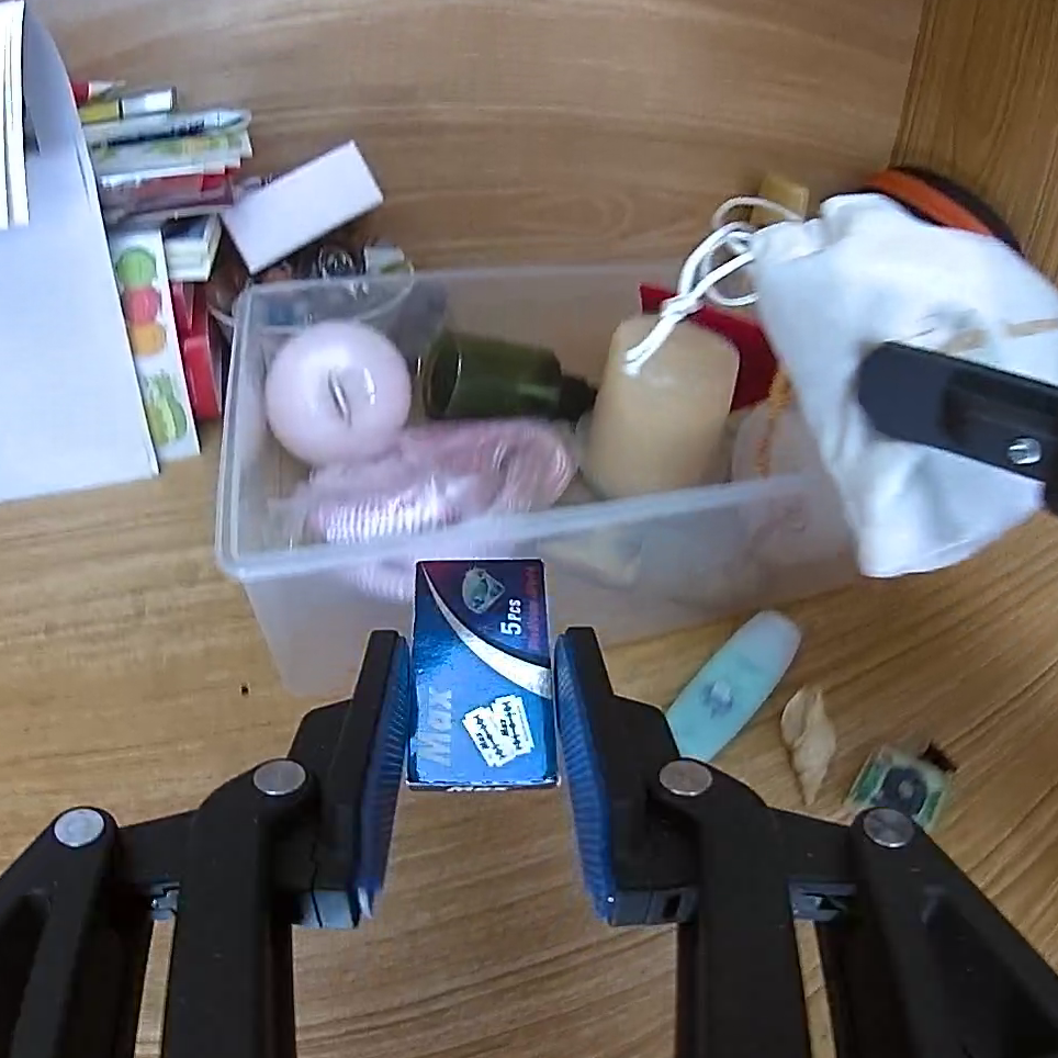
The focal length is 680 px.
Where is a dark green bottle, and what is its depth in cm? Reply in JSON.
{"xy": [493, 373], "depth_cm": 28.4}
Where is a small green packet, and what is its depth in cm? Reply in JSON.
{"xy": [904, 787], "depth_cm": 17.8}
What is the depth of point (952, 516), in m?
0.127
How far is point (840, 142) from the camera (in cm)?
42.9
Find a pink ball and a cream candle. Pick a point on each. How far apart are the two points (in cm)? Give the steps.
Pink ball: pixel (339, 390), depth ≈ 25.3 cm
Cream candle: pixel (663, 406), depth ≈ 25.3 cm
Difference in the image plane ≈ 12.4 cm
Depth difference = 25.3 − 25.3 = 0.0 cm
Distance = √(difference in the image plane² + depth difference²) = √(12.4² + 0.0²) = 12.4 cm
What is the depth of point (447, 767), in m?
0.110
